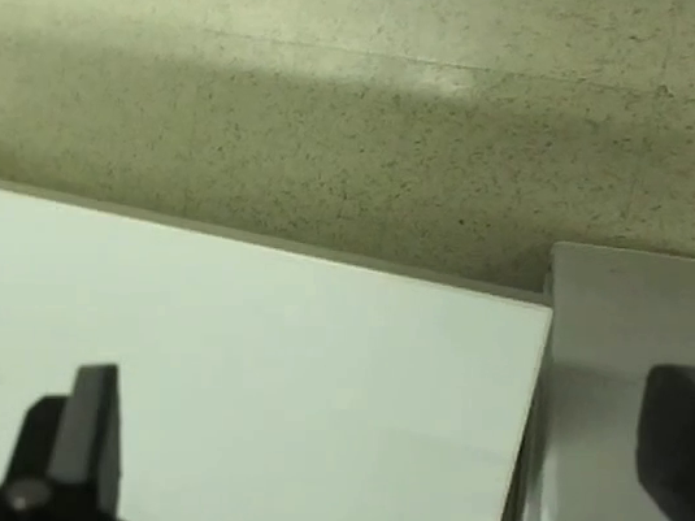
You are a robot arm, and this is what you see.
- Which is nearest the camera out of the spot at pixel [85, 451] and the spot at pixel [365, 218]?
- The spot at pixel [85, 451] and the spot at pixel [365, 218] differ in depth, and the closer of them is the spot at pixel [85, 451].
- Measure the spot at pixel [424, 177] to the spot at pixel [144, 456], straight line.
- distance from the spot at pixel [424, 177] to the spot at pixel [144, 456] is roughly 31.7 in
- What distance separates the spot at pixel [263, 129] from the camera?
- The spot at pixel [263, 129] lies at roughly 60.1 in from the camera.
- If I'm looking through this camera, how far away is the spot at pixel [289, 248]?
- Along the camera's viewing axis, the spot at pixel [289, 248] is 28.1 in out.
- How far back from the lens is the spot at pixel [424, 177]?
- The spot at pixel [424, 177] lies at roughly 58.1 in from the camera.
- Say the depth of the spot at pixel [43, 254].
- The depth of the spot at pixel [43, 254] is 29.8 in.
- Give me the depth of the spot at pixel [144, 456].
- The camera sees the spot at pixel [144, 456] at a depth of 30.6 in.
